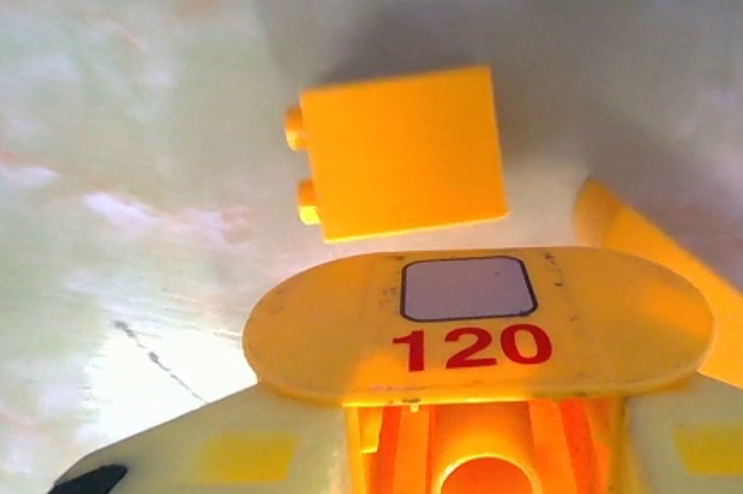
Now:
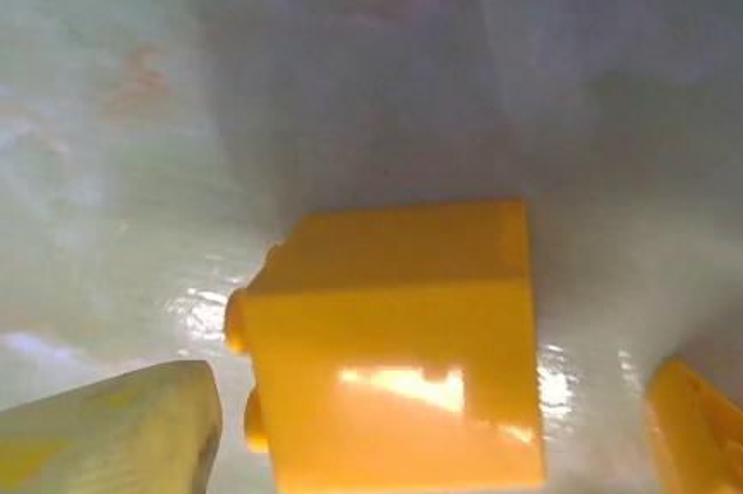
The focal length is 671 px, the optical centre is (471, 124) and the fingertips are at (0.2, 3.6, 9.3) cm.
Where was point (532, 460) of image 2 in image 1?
[496, 199]
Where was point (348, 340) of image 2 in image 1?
[373, 121]
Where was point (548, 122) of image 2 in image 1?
[494, 11]
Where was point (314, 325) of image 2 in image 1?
[350, 112]
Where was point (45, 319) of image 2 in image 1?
[120, 181]
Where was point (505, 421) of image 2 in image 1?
[477, 173]
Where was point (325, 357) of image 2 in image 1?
[357, 135]
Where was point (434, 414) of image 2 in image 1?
[431, 174]
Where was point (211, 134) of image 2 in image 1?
[255, 26]
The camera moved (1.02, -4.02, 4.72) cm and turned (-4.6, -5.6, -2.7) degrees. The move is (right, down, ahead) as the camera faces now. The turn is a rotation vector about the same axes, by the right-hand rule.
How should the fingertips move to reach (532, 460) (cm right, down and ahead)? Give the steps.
In image 1: (496, 199)
Lens distortion: small
With the camera's turn undone = (496, 199) rotated by (4.6, 5.6, 2.7) degrees = (559, 148)
Disparity in y = 148 - 460 = -312 px
Pixels from centre = 148 - 124 = 24 px
Depth = (focal length * move down - pixels from centre * move ahead) / disparity = (671 * (-4.02) - 24 * 4.72) / (-312) = (-2697.42 - 113.28) / (-312) = -2810.7 / (-312) = 9.0 cm
Right of the camera = (x - centre x) * depth / focal length = (532 - 471) * 9.0 / 671 = 0.8 cm
Down from the camera = (y - centre y) * depth / focal length = (460 - 124) * 9.0 / 671 = 4.5 cm
From the fingertips = (right, down, depth) - fingertips = (0.8, 4.5, 9.0) - (0.2, 3.6, 9.3) = (0.6, 0.9, -0.3) cm
Would the fingertips close on that exact spot? yes
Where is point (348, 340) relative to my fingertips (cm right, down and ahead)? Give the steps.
In image 1: (373, 121)
Lens distortion: small
With the camera's turn undone = (373, 121) rotated by (4.6, 5.6, 2.7) degrees = (441, 64)
Disparity in y = 64 - 340 = -276 px
Pixels from centre = 64 - 124 = -60 px
Depth = (focal length * move down - pixels from centre * move ahead) / disparity = (671 * (-4.02) - (-60) * 4.72) / (-276) = (-2697.42 - (-283.2)) / (-276) = -2414.22 / (-276) = 8.7 cm
Right of the camera = (x - centre x) * depth / focal length = (348 - 471) * 8.7 / 671 = -1.6 cm
Down from the camera = (y - centre y) * depth / focal length = (340 - 124) * 8.7 / 671 = 2.8 cm
From the fingertips = (right, down, depth) - fingertips = (-1.6, 2.8, 8.7) - (0.2, 3.6, 9.3) = (-1.8, -0.8, -0.6) cm
Would the fingertips close on that exact spot? maybe
